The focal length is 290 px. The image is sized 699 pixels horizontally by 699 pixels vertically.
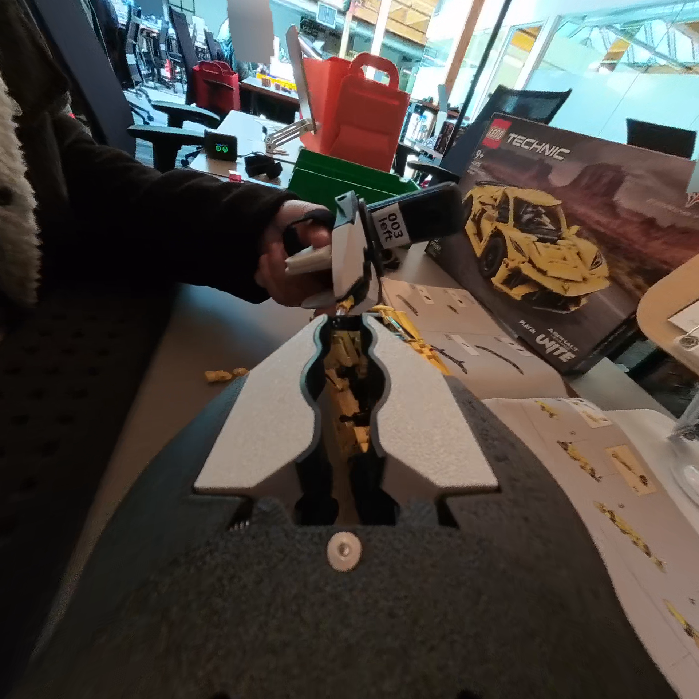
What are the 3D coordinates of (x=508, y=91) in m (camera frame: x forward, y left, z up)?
(1.159, -0.627, 1.018)

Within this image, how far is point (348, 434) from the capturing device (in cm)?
22.9

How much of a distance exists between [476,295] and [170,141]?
940 millimetres

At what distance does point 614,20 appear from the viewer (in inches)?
143.19

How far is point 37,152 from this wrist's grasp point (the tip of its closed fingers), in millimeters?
294

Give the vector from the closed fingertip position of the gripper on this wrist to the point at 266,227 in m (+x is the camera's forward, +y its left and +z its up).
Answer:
(0.139, 0.081, 0.106)

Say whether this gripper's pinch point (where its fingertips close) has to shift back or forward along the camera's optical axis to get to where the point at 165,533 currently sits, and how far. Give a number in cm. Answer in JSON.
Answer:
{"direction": "back", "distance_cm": 9.7}

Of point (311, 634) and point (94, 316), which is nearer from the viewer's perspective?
point (311, 634)

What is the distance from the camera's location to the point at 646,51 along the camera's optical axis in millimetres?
3383

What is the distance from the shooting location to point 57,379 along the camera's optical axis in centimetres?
21.3

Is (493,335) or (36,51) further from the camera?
(493,335)

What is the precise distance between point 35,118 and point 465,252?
0.58 meters

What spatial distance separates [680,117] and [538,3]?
305.7cm

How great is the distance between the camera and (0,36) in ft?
0.64

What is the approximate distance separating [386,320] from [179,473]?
0.28 metres

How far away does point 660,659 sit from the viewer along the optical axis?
196mm

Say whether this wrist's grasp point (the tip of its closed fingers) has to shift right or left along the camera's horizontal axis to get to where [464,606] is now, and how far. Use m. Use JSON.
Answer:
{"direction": "right", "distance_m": 0.018}

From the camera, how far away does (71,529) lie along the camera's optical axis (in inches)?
6.44

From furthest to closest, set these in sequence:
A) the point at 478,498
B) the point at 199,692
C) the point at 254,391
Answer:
1. the point at 254,391
2. the point at 478,498
3. the point at 199,692

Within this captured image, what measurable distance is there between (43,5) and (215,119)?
22.68 inches

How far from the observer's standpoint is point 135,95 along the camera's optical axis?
3037 millimetres

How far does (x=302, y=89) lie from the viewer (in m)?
0.88

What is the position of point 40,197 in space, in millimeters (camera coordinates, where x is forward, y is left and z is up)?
(240, 253, 124)

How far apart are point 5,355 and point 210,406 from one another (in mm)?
251

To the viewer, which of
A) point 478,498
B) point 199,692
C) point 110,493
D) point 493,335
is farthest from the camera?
point 493,335

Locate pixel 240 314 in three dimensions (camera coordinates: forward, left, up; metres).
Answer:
(0.351, 0.130, 0.042)

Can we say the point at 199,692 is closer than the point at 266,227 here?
Yes
